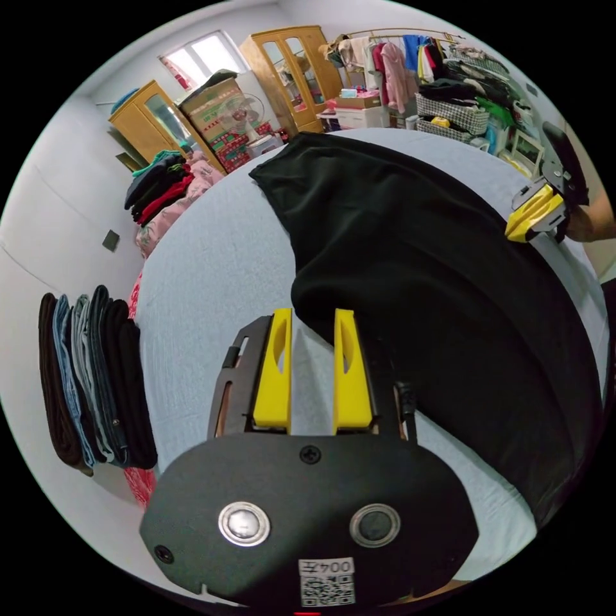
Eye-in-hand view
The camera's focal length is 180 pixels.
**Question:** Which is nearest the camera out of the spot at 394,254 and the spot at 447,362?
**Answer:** The spot at 447,362.

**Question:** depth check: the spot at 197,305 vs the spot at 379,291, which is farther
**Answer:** The spot at 197,305.

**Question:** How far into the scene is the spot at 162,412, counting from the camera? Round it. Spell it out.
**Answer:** Eight inches.

